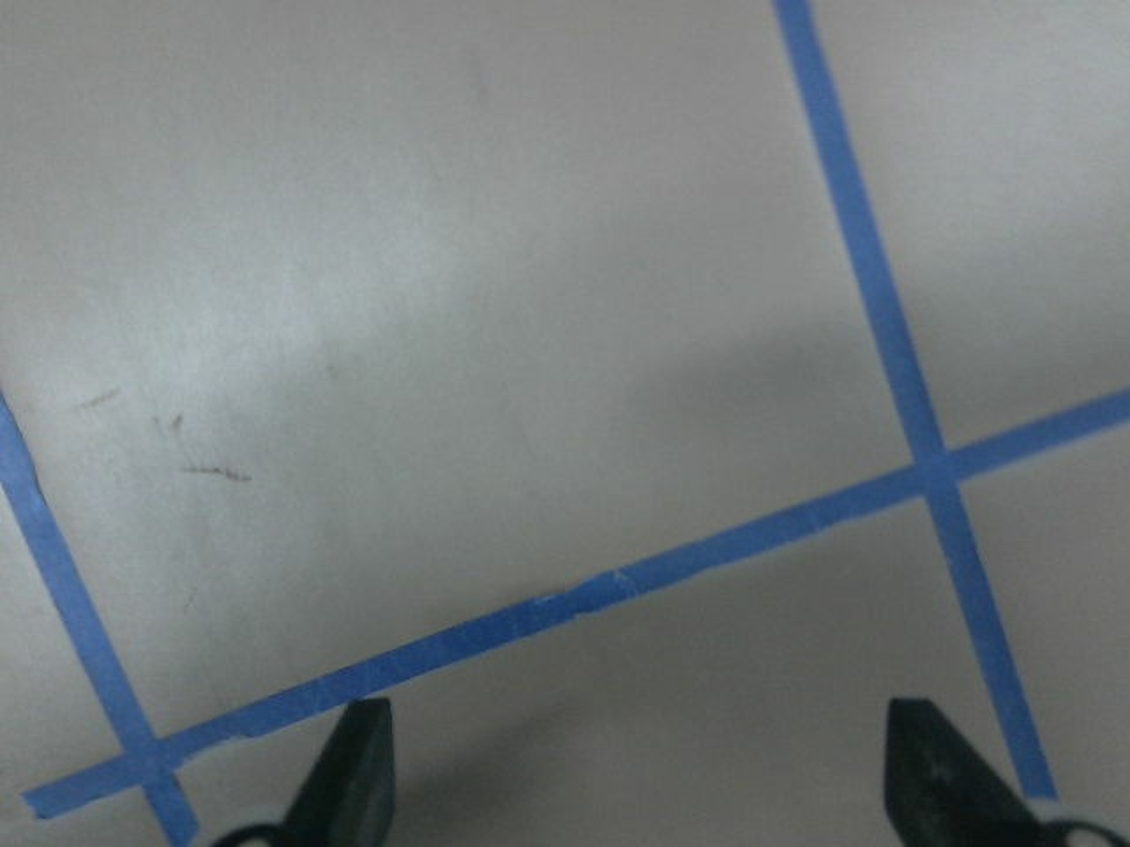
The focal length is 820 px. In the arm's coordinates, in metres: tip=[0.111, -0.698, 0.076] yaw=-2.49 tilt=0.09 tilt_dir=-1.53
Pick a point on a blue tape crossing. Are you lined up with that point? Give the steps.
Blue tape crossing: at (929, 470)
Going straight down, the gripper lands at: (602, 617)
Offset right in the picture: about 0.094 m
Offset up in the picture: about 0.040 m
Picture right, in the arm's axes = (cos(yaw), sin(yaw)) = (cos(-2.49), sin(-2.49)) = (-0.795, -0.606)
Picture up, in the arm's axes = (-sin(yaw), cos(yaw)) = (0.606, -0.795)
Move = offset right * picture right + offset up * picture up = 0.094 * (-0.795, -0.606) + 0.040 * (0.606, -0.795) = (-0.050, -0.089) m
Target = tip + move = (0.111, -0.698) + (-0.050, -0.089) = (0.061, -0.787) m
Distance to move = sqrt((-0.050)^2 + (-0.089)^2) = 0.102 m
Lined up (within 0.02 m)? 0.102 >= 0.02, so no
